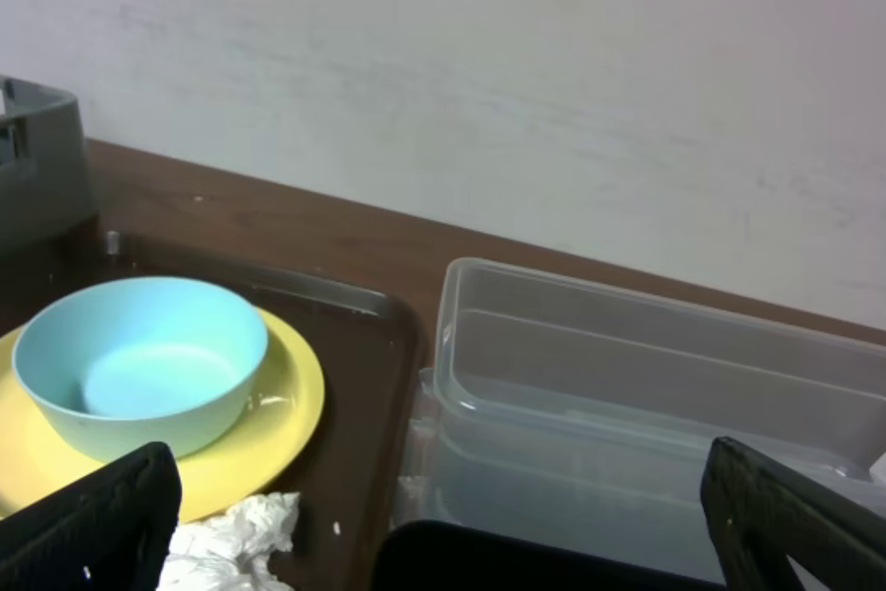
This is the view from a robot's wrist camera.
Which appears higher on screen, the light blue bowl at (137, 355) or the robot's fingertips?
The light blue bowl at (137, 355)

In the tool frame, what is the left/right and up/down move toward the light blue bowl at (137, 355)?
18.0 centimetres to the left / 9.7 centimetres down

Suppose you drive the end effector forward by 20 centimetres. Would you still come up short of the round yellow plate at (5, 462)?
No

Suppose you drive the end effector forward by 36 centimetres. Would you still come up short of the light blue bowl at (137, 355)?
No

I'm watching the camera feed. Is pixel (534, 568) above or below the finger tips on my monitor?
Below

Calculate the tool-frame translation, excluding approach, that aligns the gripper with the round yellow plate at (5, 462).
20.3 centimetres to the left / 10.6 centimetres down

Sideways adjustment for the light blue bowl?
18.0 centimetres to the left

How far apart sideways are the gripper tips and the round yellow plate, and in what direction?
20.3 centimetres to the left

